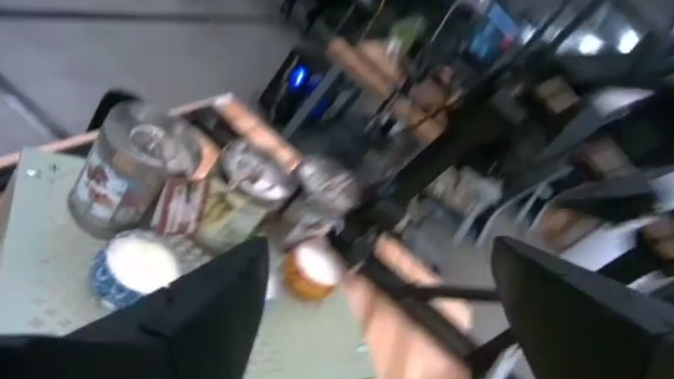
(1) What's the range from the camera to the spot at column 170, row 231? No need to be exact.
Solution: Around 33 centimetres.
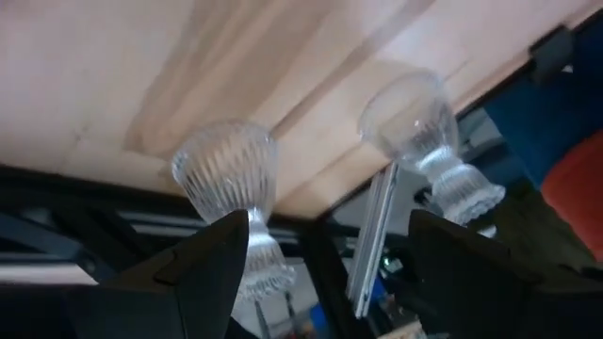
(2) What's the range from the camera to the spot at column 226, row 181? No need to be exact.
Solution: Around 18 centimetres.
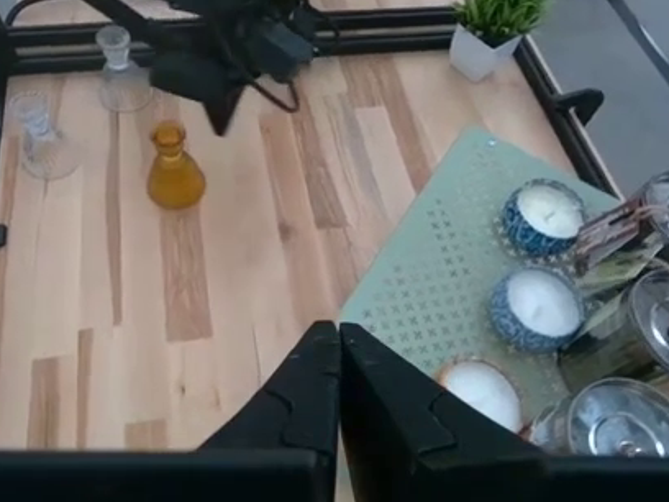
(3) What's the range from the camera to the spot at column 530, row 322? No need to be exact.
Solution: Around 39 centimetres.
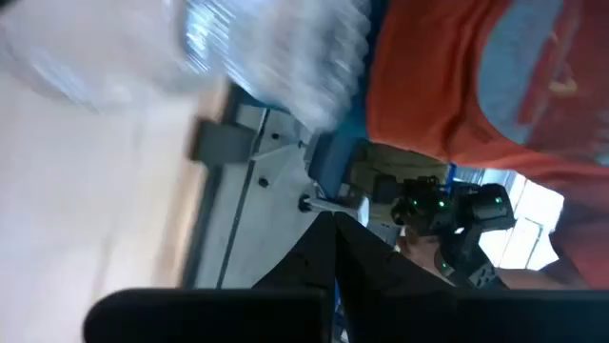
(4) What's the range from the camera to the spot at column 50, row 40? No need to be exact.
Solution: Around 12 centimetres.
